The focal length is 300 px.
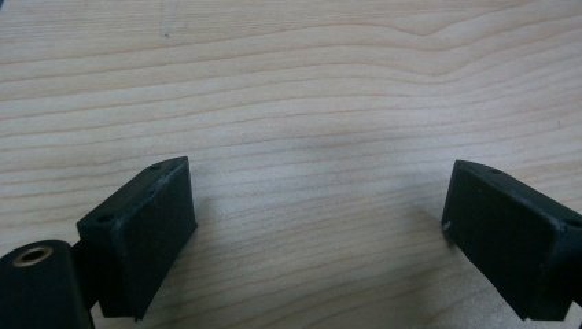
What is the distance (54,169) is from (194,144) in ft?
0.17

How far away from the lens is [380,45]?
0.14m

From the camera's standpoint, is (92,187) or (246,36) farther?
(246,36)

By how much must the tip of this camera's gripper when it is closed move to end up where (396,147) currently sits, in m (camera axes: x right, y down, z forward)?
(0.030, -0.014, 0.000)

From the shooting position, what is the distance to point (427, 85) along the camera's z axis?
12.7cm

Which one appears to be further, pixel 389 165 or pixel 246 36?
pixel 246 36

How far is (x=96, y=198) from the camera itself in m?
0.10

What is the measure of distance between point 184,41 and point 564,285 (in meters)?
0.15

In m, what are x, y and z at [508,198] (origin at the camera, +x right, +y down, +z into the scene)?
(0.049, 0.008, 0.067)

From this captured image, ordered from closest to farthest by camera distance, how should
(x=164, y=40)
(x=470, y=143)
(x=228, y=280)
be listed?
(x=228, y=280) < (x=470, y=143) < (x=164, y=40)

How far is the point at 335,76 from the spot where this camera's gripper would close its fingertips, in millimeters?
49

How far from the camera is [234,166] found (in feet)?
0.36

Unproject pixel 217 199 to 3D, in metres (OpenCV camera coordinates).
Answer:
(-0.026, 0.012, 0.104)

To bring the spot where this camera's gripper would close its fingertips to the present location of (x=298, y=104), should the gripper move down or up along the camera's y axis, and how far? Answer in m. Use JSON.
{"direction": "up", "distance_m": 0.032}

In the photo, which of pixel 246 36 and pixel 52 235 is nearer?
pixel 52 235

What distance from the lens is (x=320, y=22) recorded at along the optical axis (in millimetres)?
144

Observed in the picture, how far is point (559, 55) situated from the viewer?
135 mm

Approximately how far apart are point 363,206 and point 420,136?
38 millimetres

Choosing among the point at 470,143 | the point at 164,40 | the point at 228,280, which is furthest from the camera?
the point at 164,40

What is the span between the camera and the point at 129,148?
0.11 meters

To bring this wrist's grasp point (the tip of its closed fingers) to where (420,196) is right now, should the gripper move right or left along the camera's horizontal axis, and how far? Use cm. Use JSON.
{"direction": "right", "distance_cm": 3.6}

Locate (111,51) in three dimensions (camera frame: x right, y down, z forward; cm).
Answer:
(-8.2, -5.2, 13.5)

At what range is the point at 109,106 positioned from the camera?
0.12m

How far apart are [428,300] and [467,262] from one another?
19mm

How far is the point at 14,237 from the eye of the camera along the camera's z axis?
0.10 metres

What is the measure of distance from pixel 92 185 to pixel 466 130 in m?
0.14

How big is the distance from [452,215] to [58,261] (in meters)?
0.10
